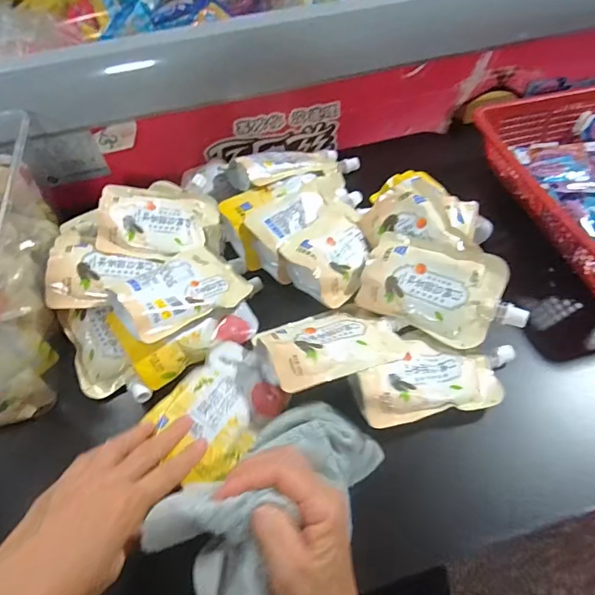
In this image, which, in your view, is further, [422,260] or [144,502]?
[422,260]

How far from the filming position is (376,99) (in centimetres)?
56.8

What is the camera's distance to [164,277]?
41.4 cm

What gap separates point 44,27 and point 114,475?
59.7 cm

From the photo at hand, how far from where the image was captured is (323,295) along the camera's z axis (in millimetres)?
427

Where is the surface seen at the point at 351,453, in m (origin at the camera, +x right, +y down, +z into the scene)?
(0.043, 0.124, 0.338)

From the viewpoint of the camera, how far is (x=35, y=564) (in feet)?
0.756

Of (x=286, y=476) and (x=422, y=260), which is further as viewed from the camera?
(x=422, y=260)

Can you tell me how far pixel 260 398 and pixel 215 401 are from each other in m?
0.038

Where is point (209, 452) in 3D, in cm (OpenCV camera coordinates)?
(-7.1, 12.5, 34.4)

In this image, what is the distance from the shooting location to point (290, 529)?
10.08 inches

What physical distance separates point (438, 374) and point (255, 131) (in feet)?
1.242

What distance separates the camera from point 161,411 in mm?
368

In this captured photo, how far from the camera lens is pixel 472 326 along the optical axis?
0.393 meters

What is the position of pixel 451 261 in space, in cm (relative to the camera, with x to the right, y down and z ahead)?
(14.7, -3.4, 40.6)

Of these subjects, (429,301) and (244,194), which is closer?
(429,301)

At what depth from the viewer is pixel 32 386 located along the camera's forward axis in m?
0.376

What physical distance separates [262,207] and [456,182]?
287 mm

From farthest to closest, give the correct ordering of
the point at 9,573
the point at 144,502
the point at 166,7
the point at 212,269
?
the point at 166,7, the point at 212,269, the point at 144,502, the point at 9,573

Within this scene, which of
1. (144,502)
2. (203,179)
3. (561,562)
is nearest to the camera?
(144,502)

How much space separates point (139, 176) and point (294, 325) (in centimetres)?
33.5

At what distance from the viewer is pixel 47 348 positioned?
41.3cm

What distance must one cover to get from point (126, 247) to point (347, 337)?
0.815 ft
